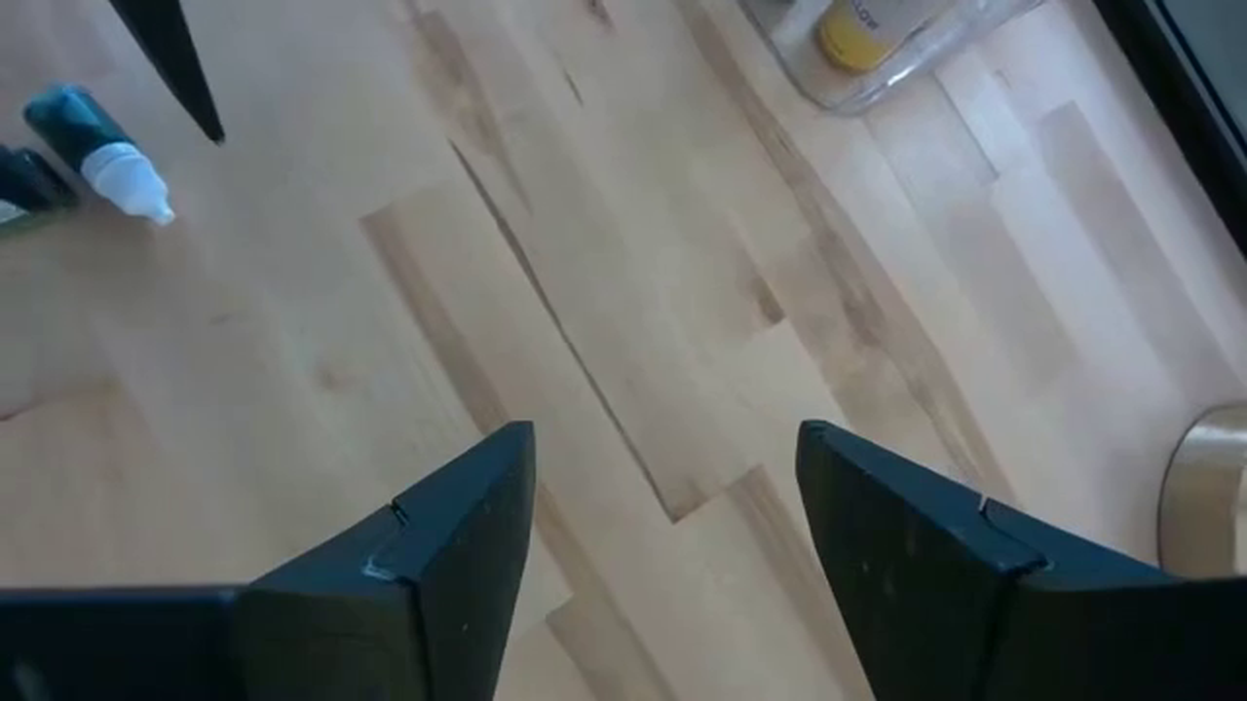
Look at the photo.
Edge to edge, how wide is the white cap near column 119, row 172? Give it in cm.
1.6
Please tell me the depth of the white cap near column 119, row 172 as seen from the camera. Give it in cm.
18.9
